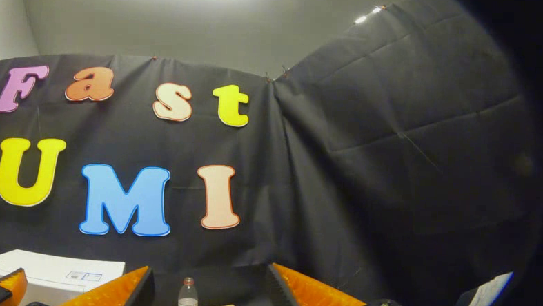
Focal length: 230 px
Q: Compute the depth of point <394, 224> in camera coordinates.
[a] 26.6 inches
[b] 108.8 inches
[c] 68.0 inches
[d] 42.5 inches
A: a
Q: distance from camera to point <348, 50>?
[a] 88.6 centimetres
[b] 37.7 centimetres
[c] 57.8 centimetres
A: a
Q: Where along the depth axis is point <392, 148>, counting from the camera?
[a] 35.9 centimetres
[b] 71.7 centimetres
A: b
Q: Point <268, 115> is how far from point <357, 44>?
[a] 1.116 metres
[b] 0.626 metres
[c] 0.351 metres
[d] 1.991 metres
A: b
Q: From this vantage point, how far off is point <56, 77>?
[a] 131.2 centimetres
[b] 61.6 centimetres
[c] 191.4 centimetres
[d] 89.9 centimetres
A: b
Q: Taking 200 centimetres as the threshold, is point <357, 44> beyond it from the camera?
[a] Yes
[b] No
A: b
